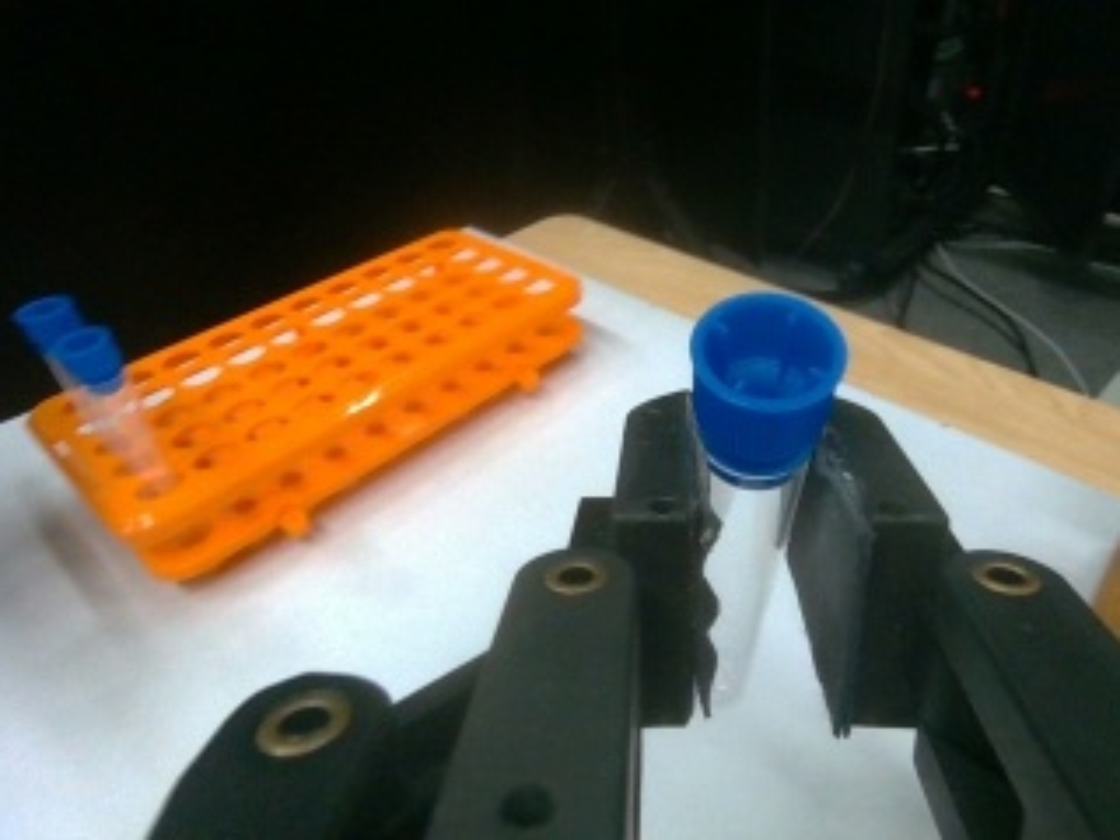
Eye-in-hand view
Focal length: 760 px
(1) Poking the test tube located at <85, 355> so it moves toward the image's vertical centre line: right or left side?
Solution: left
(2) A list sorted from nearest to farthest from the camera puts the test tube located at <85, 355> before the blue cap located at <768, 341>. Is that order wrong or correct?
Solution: wrong
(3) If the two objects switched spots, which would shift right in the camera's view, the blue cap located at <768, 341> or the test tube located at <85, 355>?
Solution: the test tube
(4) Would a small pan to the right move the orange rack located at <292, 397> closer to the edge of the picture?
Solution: yes
